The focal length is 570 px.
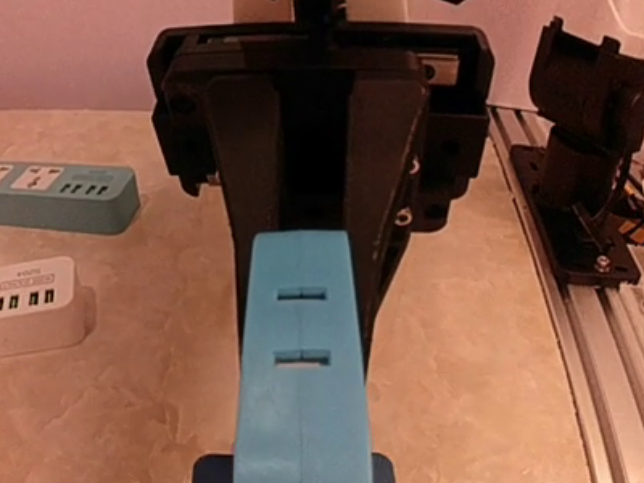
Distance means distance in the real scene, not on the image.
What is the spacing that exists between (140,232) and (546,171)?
318 mm

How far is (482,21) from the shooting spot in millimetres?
586

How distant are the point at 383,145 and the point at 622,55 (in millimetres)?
292

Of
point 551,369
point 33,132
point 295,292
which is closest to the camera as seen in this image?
point 295,292

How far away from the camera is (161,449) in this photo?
0.255m

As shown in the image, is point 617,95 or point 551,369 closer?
point 551,369

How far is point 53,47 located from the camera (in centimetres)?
62.8

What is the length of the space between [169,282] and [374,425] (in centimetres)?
16.3

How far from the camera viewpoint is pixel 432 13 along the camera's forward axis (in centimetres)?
58.3

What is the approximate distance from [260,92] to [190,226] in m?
0.282

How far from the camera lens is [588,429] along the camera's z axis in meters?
0.274

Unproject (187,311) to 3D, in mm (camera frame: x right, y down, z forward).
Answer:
(-81, 42, 337)

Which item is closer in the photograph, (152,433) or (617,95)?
(152,433)

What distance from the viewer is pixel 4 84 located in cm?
66.0

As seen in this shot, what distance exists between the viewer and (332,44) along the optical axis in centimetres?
15.1

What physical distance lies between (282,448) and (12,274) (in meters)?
0.307

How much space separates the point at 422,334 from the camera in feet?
1.088

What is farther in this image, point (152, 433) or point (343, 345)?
point (152, 433)

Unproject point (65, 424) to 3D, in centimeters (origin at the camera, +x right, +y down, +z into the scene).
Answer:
(-13.1, 9.4, 26.1)

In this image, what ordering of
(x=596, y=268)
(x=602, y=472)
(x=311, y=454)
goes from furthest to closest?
(x=596, y=268), (x=602, y=472), (x=311, y=454)

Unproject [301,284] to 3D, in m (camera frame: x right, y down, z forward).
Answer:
(-0.003, 0.006, 0.085)

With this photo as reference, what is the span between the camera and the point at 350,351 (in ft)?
0.243

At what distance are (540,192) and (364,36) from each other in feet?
1.094
